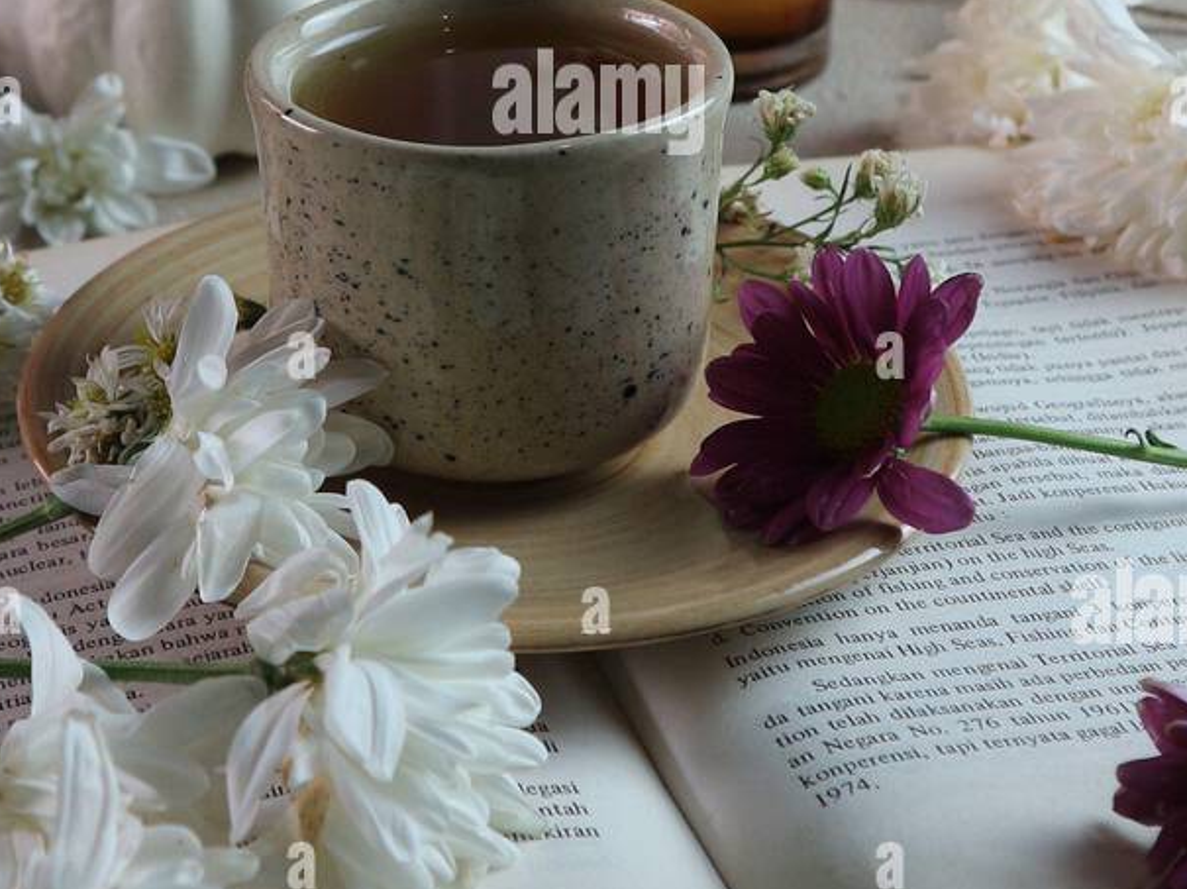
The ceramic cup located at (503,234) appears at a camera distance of 0.56 meters.
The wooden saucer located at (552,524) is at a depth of 0.58 meters.
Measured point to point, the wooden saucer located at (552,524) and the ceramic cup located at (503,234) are 0.05 meters apart.
